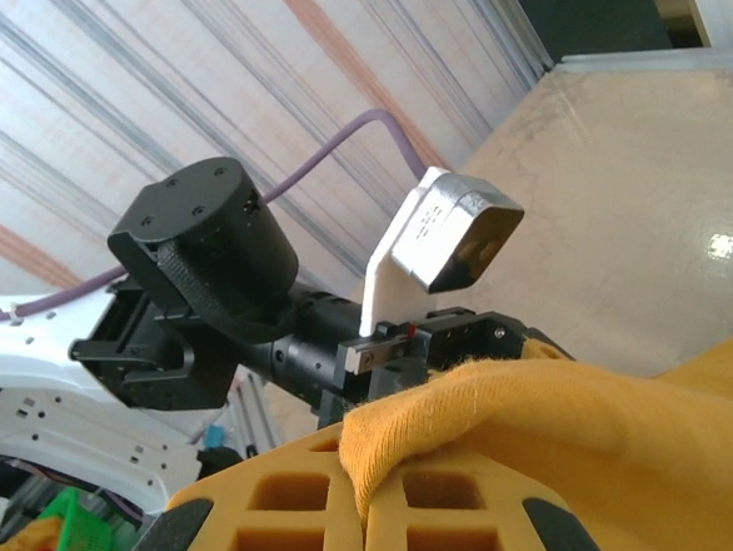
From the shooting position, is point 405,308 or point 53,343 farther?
point 53,343

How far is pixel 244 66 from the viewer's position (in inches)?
27.42

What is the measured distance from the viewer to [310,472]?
71 millimetres

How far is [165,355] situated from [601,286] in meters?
0.415

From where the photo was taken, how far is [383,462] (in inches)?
2.71

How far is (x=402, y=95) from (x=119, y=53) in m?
0.416

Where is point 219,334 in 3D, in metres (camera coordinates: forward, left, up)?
(0.272, 0.081, -0.033)

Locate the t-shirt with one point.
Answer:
(568, 418)

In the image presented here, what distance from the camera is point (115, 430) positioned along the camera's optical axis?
0.468m

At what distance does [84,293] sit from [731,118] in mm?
620

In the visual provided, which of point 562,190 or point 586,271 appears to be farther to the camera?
point 562,190

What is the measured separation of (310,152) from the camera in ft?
2.542

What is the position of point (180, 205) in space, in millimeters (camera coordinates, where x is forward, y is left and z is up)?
(210, 80, 30)

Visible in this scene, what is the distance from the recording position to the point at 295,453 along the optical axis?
0.249 feet

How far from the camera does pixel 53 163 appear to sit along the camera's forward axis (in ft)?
2.137

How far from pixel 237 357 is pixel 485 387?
0.211 metres

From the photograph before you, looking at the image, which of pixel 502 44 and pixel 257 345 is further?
pixel 502 44

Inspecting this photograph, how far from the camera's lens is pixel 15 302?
12.40 inches
